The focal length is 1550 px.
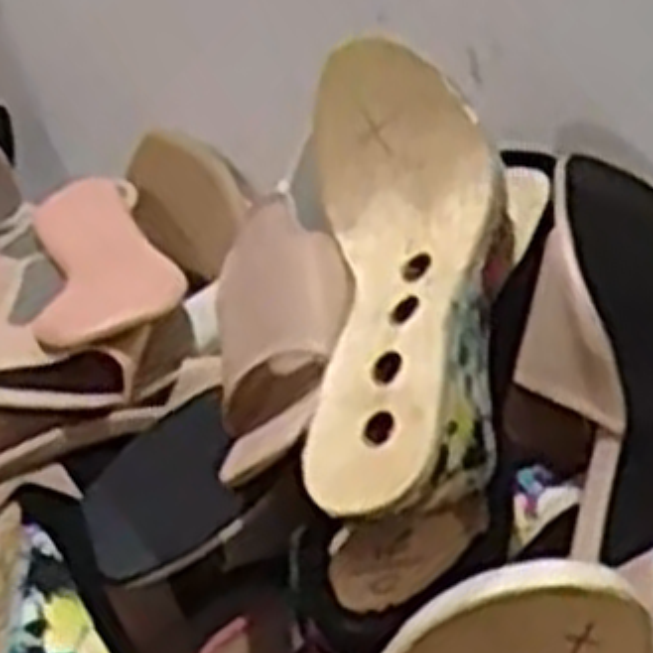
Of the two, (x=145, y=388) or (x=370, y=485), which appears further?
(x=145, y=388)

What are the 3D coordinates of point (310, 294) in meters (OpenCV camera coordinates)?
(-0.006, -0.013, 0.663)

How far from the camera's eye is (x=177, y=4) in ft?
4.158

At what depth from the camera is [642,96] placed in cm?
73.1

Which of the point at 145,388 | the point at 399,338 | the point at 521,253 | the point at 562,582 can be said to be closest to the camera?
the point at 562,582

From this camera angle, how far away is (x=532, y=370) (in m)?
0.668

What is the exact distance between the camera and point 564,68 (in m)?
0.756

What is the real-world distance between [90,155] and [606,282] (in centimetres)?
64.0

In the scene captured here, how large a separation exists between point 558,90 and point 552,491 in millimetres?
210

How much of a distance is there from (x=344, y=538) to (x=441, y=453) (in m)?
0.081

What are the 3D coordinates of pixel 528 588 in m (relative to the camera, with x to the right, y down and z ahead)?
(0.074, 0.096, 0.563)

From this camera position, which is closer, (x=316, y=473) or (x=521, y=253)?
(x=316, y=473)

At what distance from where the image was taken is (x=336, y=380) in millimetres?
627

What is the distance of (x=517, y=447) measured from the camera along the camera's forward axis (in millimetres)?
681

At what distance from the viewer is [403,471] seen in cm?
58.5

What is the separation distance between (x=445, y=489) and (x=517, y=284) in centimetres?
11.5

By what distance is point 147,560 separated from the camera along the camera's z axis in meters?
0.693

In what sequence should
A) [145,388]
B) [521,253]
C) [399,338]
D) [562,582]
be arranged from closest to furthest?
[562,582] < [399,338] < [521,253] < [145,388]

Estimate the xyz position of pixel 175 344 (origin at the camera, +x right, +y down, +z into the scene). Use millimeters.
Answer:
(-83, 10, 873)

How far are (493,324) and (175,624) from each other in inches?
8.49

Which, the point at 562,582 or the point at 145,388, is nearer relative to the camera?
the point at 562,582

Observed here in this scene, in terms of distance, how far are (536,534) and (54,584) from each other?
0.205 m

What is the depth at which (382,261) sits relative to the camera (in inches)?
26.65
